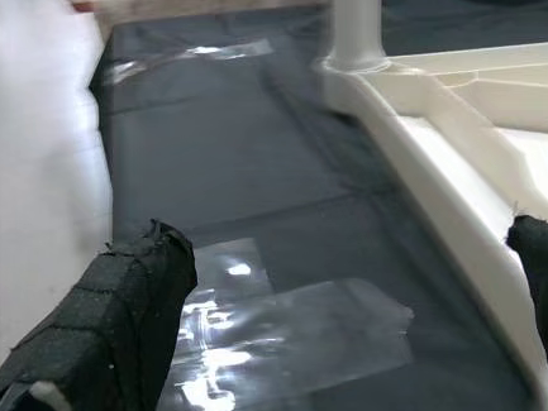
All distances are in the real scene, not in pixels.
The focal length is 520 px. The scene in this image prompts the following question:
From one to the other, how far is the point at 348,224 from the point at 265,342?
0.329ft

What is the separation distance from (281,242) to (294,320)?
0.061 meters

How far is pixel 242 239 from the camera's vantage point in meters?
0.296

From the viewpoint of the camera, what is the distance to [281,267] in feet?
0.894

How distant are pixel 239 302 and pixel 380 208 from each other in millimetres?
114

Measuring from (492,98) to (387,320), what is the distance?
0.241 meters

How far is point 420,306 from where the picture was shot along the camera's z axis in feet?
0.794

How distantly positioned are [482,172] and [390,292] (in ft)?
0.425

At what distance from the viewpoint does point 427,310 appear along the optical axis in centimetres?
24.0

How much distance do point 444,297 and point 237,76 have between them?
0.365m

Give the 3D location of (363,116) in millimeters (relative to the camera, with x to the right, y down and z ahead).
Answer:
(74, -73, 418)

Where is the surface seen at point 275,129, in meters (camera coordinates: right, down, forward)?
(0.002, -0.063, 0.423)

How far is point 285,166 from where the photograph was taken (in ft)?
1.210

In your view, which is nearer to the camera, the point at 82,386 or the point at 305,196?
the point at 82,386

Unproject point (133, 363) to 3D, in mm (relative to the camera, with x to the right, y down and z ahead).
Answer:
(-20, 22, 75)

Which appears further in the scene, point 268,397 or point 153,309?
point 268,397

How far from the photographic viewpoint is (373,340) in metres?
0.227

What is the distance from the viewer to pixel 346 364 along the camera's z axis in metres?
0.216

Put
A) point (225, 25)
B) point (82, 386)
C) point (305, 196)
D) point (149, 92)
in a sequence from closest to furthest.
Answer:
1. point (82, 386)
2. point (305, 196)
3. point (149, 92)
4. point (225, 25)

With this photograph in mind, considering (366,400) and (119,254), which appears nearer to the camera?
(119,254)

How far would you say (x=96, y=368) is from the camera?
2.61 inches

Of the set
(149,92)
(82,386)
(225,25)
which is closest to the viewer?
(82,386)

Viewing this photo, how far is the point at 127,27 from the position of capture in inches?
29.72
